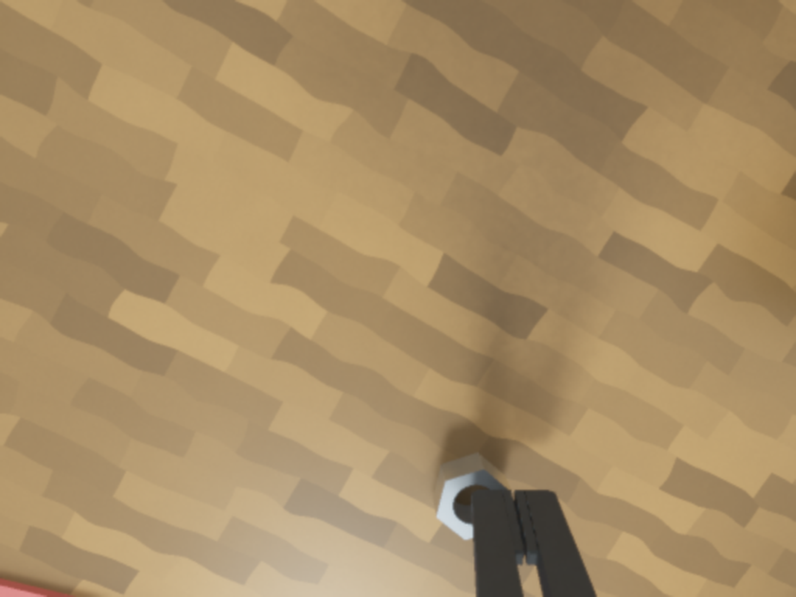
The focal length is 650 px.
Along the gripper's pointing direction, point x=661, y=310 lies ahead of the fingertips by 2.1 cm.
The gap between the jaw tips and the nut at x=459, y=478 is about 1.3 cm.
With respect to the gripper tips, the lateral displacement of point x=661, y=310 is 3.5 cm to the right.
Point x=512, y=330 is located 3.8 cm from the end effector's fingertips.
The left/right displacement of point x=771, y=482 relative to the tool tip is 6.8 cm to the right.
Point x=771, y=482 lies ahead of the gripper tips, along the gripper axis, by 1.2 cm.
